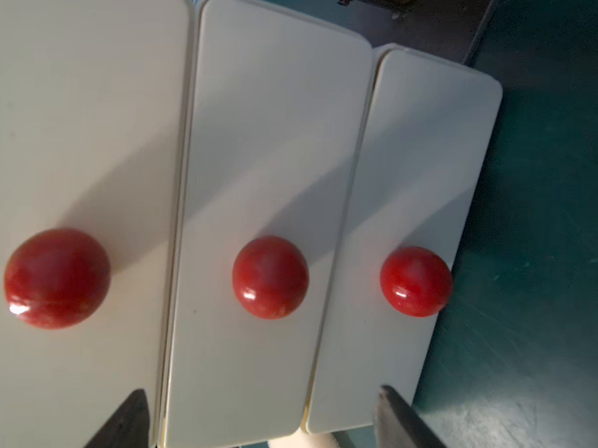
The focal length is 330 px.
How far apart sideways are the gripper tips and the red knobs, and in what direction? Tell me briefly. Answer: Maybe 0.5cm to the right.
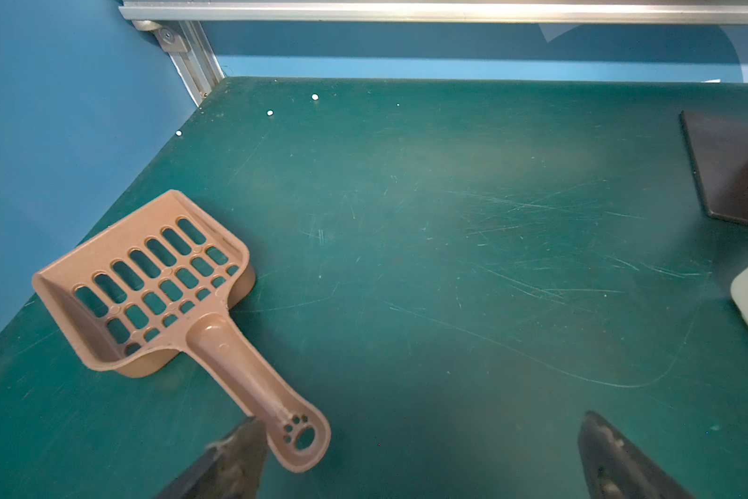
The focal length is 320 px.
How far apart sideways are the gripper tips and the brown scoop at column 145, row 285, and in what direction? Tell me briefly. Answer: Maybe 17.2cm to the left.
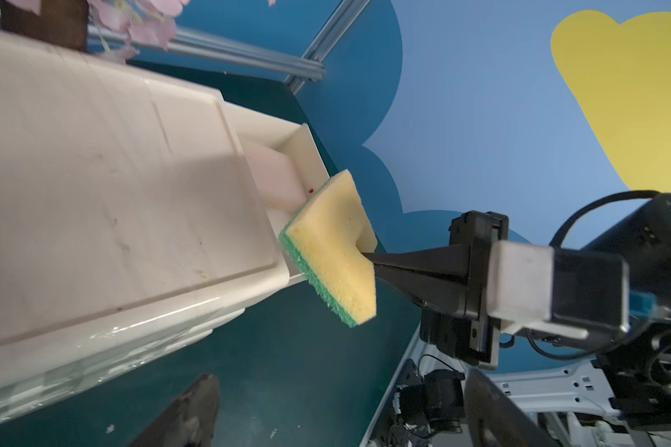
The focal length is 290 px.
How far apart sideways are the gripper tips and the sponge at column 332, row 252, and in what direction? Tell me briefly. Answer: Maybe 0.5cm to the left.
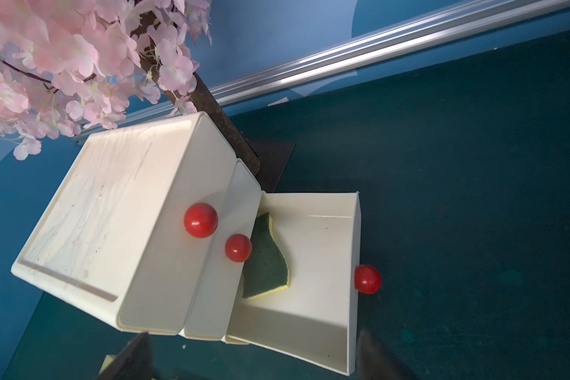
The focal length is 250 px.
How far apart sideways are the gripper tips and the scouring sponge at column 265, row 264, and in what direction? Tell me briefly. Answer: Maybe 2.3cm to the right.
